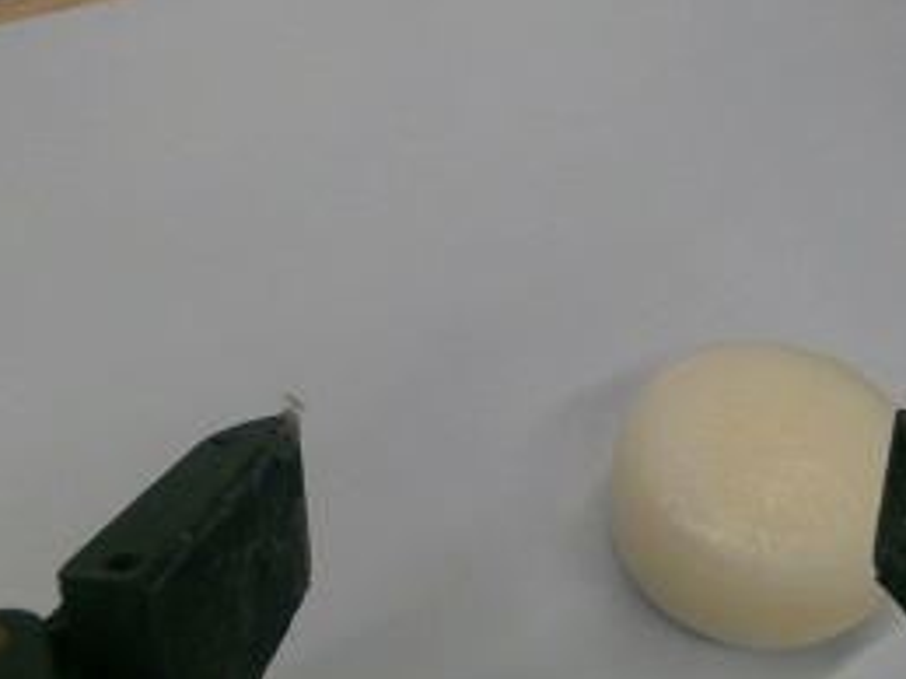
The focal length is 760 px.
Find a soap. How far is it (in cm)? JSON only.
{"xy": [753, 439], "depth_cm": 15.5}
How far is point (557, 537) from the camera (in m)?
0.181
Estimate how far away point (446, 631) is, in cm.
16.8
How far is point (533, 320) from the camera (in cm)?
22.2
